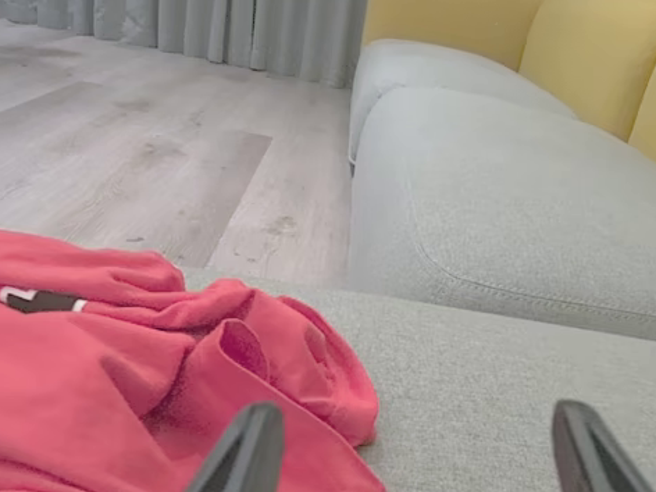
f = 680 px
Input: From the camera, how far is pixel 405,444? Tell me briefly.
Output: Seen from the camera, pixel 405,444 lies at a depth of 0.26 meters.
Input: how much behind pixel 177,405 is pixel 293,43
Tell me briefly.
Output: With pixel 177,405 set to zero depth, pixel 293,43 sits at 3.40 meters.
Input: Say whether pixel 66,225 sits closer to the lens than pixel 553,18 does.
Output: Yes
Input: Is it the case that pixel 327,259 lies farther from the camera than pixel 195,89?
Output: No
Input: Find the distance between pixel 405,444 and pixel 293,43. Tell me briefly.
Output: The distance of pixel 405,444 from pixel 293,43 is about 3.55 meters.
